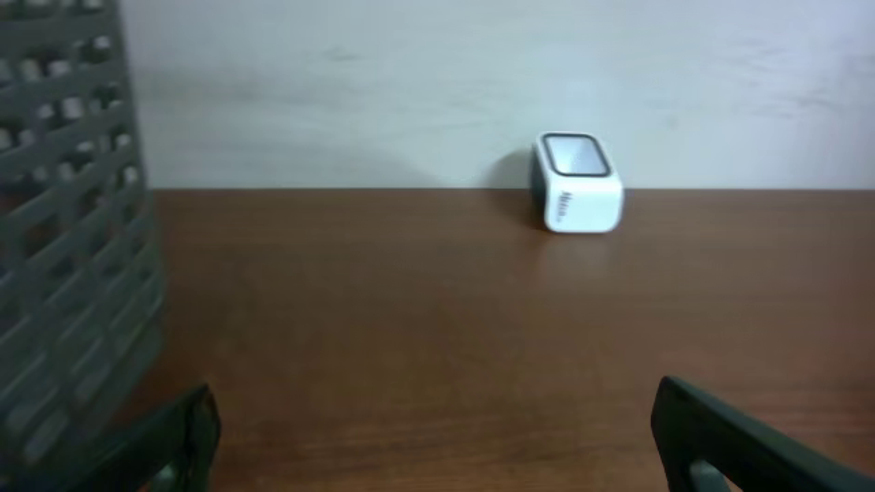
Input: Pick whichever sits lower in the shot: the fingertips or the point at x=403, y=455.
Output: The point at x=403, y=455
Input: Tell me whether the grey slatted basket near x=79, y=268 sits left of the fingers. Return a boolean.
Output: True
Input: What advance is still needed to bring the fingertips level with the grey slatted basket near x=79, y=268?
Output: 13.4 cm
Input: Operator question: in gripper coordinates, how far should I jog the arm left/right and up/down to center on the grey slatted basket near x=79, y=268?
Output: 19.2 cm to the left and 4.1 cm down
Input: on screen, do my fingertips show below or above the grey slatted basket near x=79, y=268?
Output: Below
